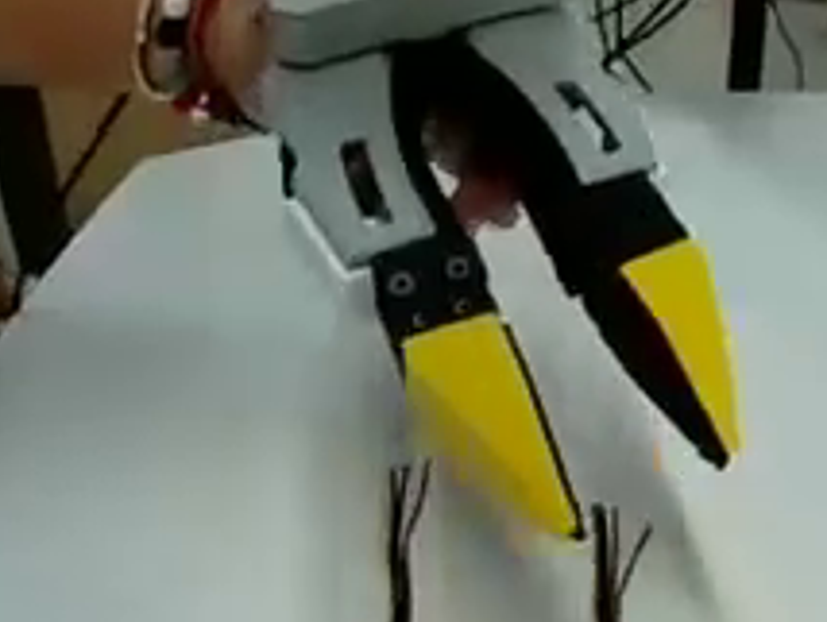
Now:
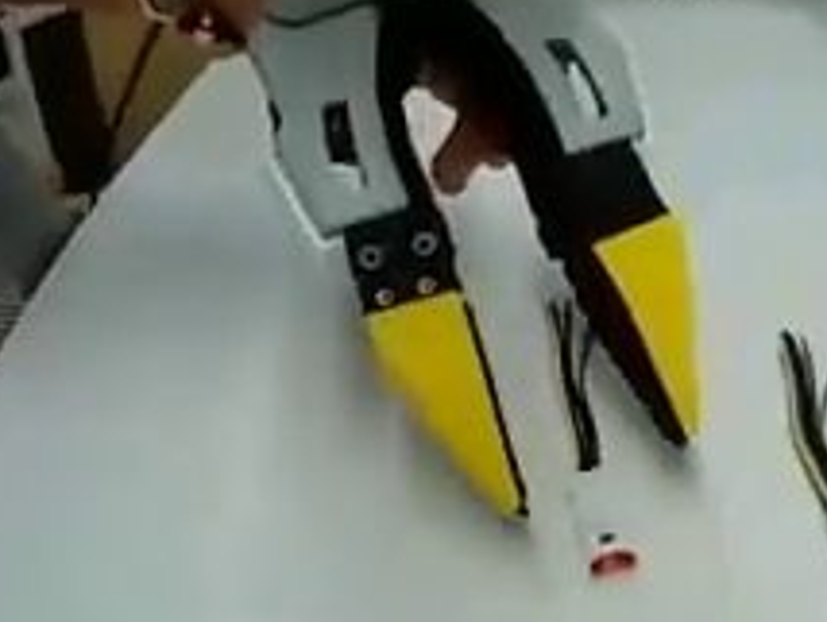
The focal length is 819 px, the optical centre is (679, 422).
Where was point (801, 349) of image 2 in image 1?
[634, 517]
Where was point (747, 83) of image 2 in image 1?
hidden
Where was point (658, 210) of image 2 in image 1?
moved
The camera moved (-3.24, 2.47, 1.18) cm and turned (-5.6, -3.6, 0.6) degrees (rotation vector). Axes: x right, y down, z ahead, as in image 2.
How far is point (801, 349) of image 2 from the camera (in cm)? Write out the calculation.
In image 1: (634, 517)
Lens distortion: small
Corrected for the turn = (634, 517) rotated by (5.6, 3.6, -0.6) degrees = (686, 437)
Disparity in x = 686 − 801 = -115 px
Pixels from centre = 686 − 679 = 7 px
Depth = (focal length × move right − pixels from centre × move ahead) / disparity = (819 × (-3.24) − 7 × 1.18) / (-115) = (-2653.56 − 8.26) / (-115) = -2661.82 / (-115) = 23.1 cm
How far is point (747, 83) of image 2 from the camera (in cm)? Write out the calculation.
In image 1: hidden, so can't triangulate
Depth by eye ≈ 40.5 cm
